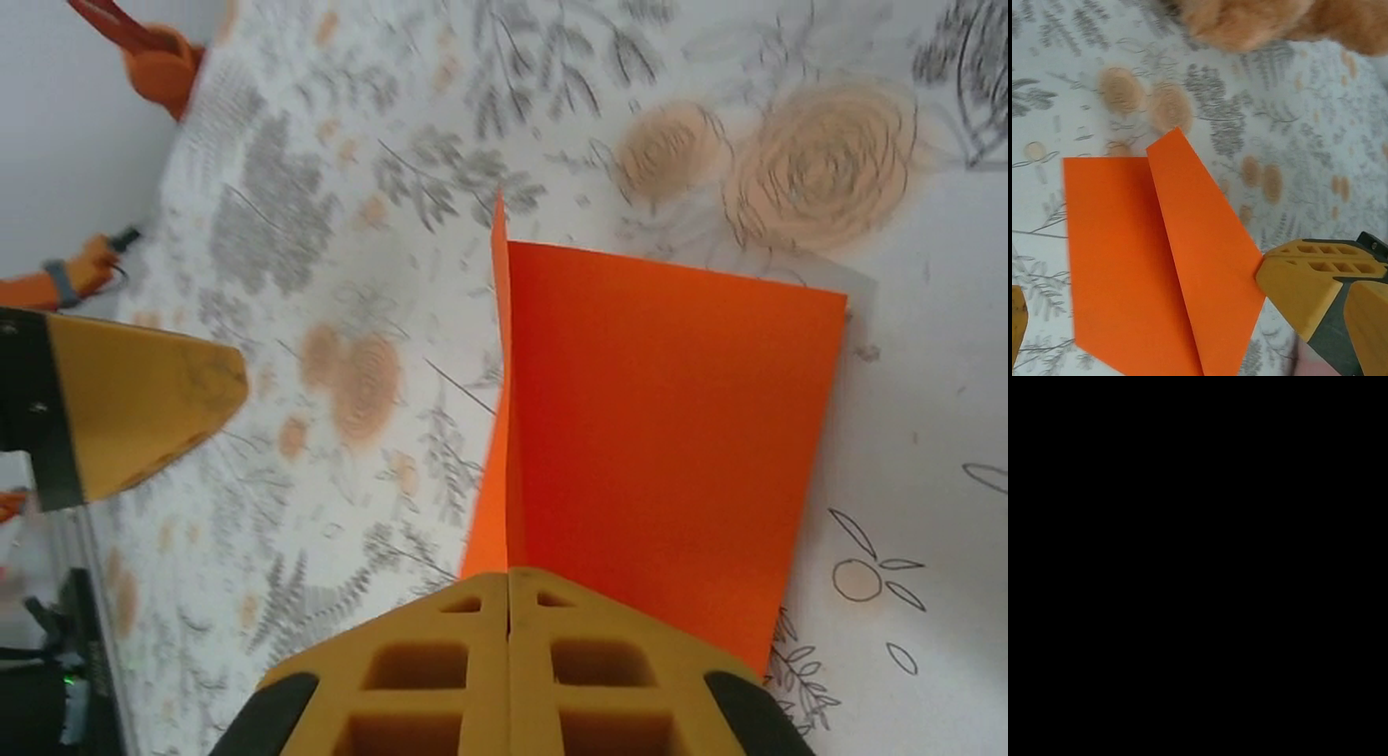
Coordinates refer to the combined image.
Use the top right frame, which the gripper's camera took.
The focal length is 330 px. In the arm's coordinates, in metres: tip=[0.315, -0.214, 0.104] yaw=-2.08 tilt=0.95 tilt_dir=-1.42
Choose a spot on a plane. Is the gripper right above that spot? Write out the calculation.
Plane: pixel (1198, 256)
Where the gripper would land: (1040, 263)
Gap right in the image ≈ 0.067 m
Gap up in the image ≈ -0.001 m
Image right, in the arm's axes = (cos(yaw), sin(yaw)) = (cos(-2.08), sin(-2.08)) = (-0.487, -0.873)
Image up, in the arm's axes = (-sin(yaw), cos(yaw)) = (0.873, -0.487)
Move = gap right × image right + gap up × image up = 0.067 × (-0.487, -0.873) + (-0.001) × (0.873, -0.487) = (-0.034, -0.058) m
Goal = tip + move = (0.315, -0.214) + (-0.034, -0.058) = (0.281, -0.272) m
Distance to move = √((-0.034)² + (-0.058)²) = 0.067 m
Lined up (within 0.02 m)? 0.067 ≥ 0.02, so no
